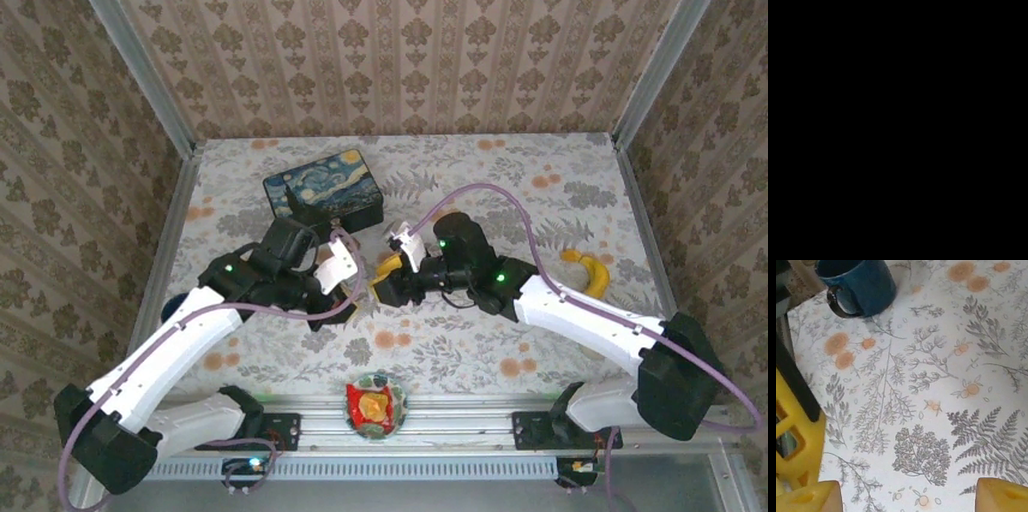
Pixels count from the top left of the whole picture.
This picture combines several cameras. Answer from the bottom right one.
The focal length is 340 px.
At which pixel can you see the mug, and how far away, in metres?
(857,276), 0.419 metres

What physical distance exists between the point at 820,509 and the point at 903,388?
319 mm

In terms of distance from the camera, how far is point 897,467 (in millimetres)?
342

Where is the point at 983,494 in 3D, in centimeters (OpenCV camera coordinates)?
(2.0, 2.7, 8.5)

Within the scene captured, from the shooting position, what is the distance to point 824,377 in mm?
457

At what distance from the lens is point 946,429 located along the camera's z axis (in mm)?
344

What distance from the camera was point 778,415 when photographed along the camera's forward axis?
0.391ft

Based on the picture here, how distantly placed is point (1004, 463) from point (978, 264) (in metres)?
0.280

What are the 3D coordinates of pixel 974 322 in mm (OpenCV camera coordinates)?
(87, -76, 403)

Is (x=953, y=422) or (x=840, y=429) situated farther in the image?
(x=840, y=429)

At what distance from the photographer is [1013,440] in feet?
1.021

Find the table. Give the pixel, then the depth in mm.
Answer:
[1015,332], 372 mm

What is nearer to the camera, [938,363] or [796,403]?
[796,403]

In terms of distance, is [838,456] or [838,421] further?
[838,421]

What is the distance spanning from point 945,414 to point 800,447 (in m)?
0.244

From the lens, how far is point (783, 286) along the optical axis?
145mm

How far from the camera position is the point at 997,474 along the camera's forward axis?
0.301 meters

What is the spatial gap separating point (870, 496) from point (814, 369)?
8.25 inches

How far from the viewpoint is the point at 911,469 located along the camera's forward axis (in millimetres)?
336
